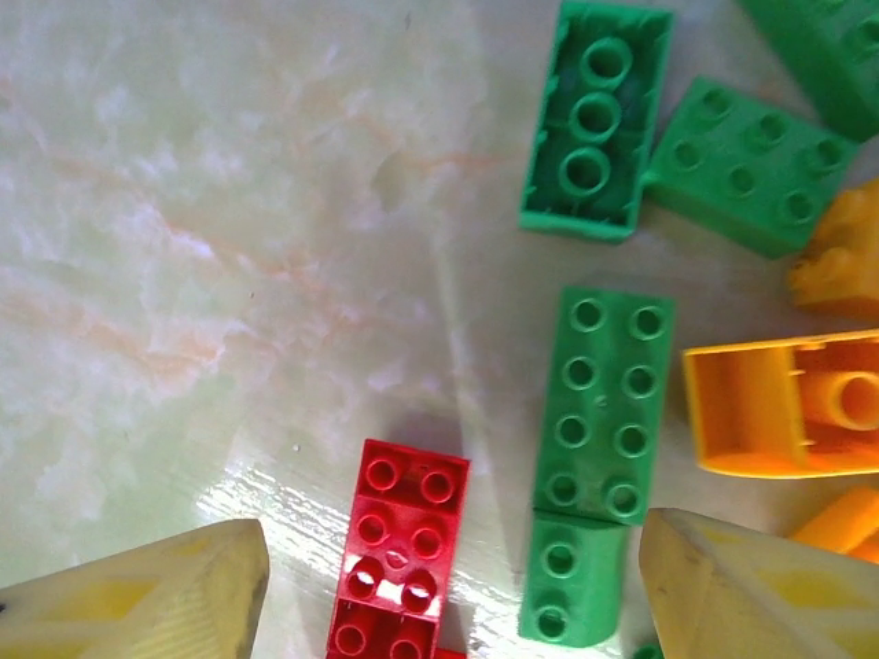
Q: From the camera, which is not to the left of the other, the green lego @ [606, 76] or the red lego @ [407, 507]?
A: The green lego.
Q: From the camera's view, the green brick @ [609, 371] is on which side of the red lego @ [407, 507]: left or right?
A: Right.
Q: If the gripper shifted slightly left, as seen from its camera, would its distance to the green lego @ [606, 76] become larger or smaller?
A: Larger.
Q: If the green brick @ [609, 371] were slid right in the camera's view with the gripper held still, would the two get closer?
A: No.
